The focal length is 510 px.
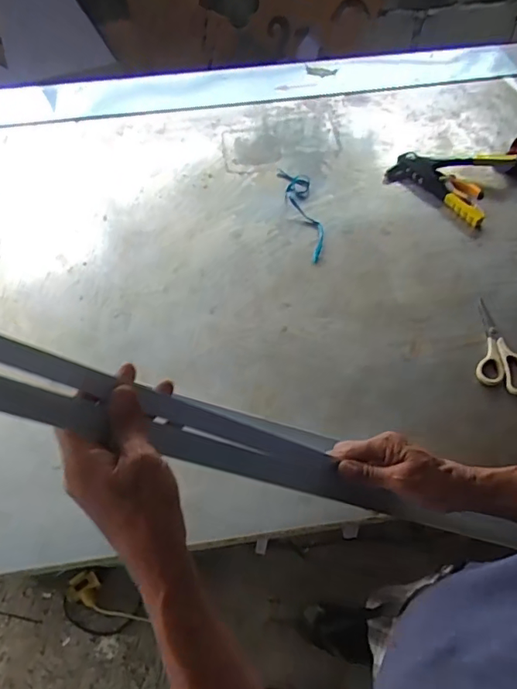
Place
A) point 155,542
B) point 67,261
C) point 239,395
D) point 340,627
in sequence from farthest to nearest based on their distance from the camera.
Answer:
point 340,627, point 67,261, point 239,395, point 155,542

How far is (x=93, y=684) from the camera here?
3.982 feet

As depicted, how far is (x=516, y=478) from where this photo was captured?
48.1 centimetres

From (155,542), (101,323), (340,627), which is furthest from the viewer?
(340,627)

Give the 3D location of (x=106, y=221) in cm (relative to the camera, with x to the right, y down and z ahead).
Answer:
(-30.5, -24.6, 102.4)

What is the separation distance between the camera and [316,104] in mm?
1283

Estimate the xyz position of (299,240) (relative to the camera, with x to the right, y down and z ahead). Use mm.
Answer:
(82, -206, 1010)

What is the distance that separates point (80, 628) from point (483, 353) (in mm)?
1164

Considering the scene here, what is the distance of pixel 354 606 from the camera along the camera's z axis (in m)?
1.303

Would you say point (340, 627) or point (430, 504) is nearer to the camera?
point (430, 504)

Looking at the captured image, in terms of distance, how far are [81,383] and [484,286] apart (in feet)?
2.563

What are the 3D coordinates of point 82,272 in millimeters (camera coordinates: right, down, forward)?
(-328, -133, 951)

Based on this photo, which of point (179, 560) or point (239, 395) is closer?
point (179, 560)

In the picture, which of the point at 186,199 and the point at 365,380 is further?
the point at 186,199

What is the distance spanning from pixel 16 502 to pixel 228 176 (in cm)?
77.0

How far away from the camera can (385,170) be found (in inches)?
46.42

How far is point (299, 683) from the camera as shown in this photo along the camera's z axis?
119.9cm

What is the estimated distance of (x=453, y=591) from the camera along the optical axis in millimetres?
403

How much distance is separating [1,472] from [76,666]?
792mm

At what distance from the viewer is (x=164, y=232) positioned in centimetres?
99.1

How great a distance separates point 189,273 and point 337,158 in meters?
0.495

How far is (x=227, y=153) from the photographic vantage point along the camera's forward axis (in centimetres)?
119.1

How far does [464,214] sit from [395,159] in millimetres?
266
